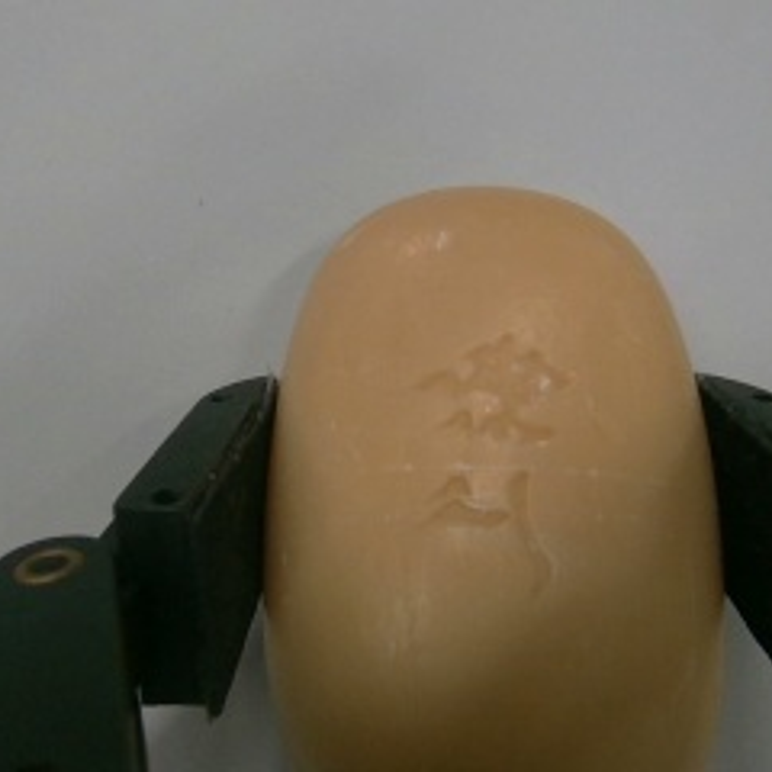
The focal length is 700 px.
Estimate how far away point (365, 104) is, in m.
0.136
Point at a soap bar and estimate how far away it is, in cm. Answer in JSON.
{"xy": [496, 558], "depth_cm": 6.9}
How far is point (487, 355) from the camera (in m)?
0.078
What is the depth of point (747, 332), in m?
0.117
